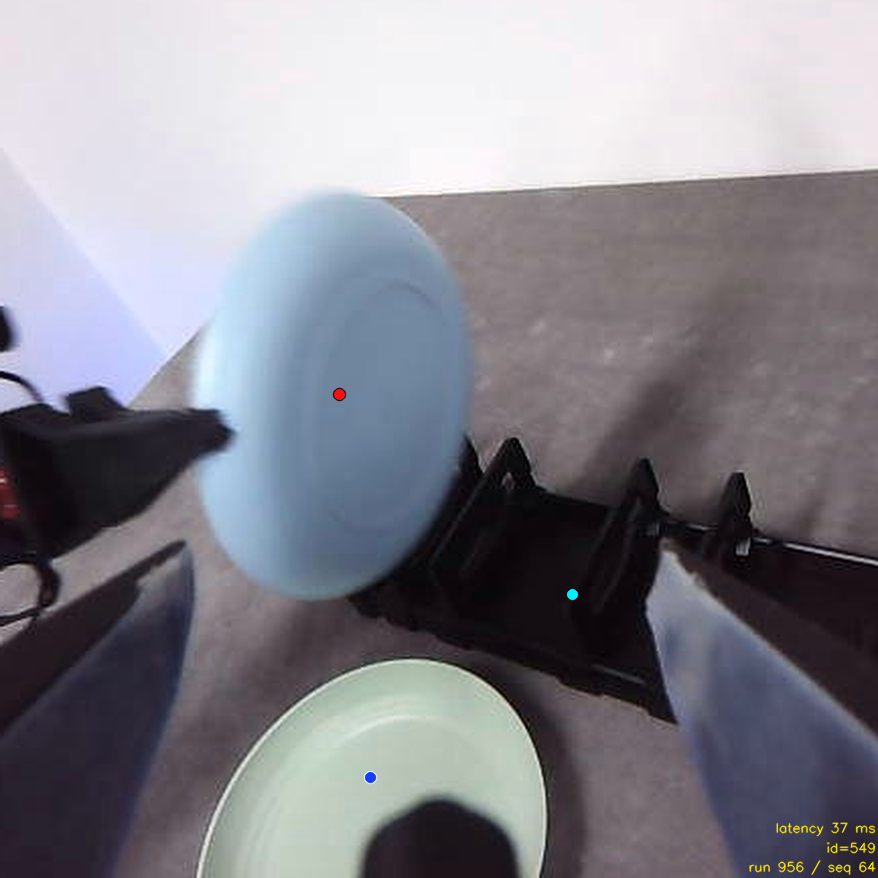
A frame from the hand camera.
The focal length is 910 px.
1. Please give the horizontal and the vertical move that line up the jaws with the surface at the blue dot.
left: 31 mm / down: 326 mm
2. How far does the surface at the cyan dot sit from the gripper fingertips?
roughly 381 mm
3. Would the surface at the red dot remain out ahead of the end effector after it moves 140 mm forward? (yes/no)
yes
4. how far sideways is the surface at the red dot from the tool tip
left: 38 mm
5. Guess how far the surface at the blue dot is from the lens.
roughly 526 mm
